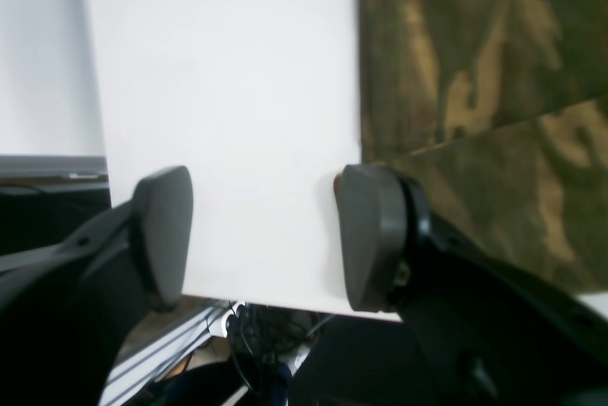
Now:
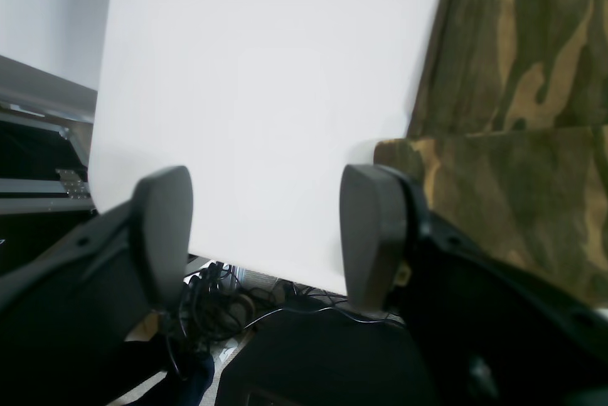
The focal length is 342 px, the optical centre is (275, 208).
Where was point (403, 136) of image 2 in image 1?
[359, 162]
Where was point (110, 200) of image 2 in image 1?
hidden
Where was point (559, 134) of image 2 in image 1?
[498, 134]
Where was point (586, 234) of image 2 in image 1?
[545, 226]
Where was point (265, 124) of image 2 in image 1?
[240, 177]
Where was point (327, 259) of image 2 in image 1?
[321, 283]
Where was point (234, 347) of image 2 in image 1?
[306, 353]
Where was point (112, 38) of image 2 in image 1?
[108, 132]
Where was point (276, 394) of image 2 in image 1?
[343, 398]
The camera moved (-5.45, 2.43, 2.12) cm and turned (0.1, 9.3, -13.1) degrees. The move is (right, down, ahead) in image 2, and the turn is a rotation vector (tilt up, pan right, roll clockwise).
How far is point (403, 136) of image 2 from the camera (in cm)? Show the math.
Match in image 1: (359, 162)
Lens distortion: small
With the camera's turn undone = (359, 162) rotated by (-0.1, -9.3, 13.1) degrees = (310, 177)
Parallax in x = 310 - 403 = -93 px
Pixels from centre = 310 - 275 = 35 px
Depth = (focal length * move right - pixels from centre * move ahead) / parallax = (342 * (-5.45) - 35 * 2.12) / (-93) = (-1863.9 - 74.2) / (-93) = -1938.1 / (-93) = 20.8 cm
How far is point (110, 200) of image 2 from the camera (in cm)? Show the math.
Match in image 1: hidden, so can't triangulate
Depth by eye: about 27.3 cm
